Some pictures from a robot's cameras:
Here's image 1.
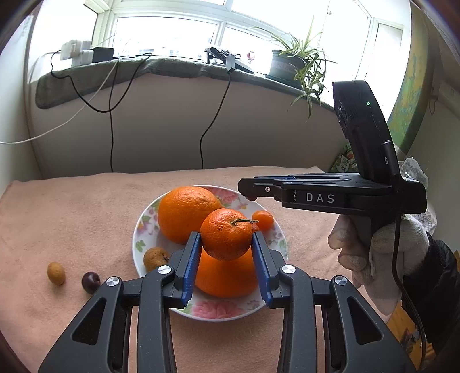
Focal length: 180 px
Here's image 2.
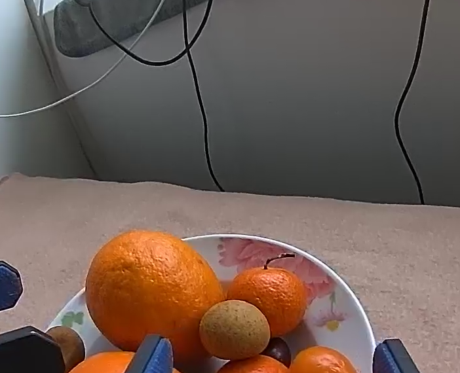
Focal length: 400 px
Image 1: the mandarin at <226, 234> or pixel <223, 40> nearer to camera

The mandarin at <226, 234>.

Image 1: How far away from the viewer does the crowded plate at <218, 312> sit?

133 mm.

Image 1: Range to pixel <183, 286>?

71 mm.

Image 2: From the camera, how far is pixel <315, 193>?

457 mm.

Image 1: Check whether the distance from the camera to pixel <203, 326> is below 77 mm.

No.

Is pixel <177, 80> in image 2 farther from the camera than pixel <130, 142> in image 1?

Yes.

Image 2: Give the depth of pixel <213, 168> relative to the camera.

510 mm.

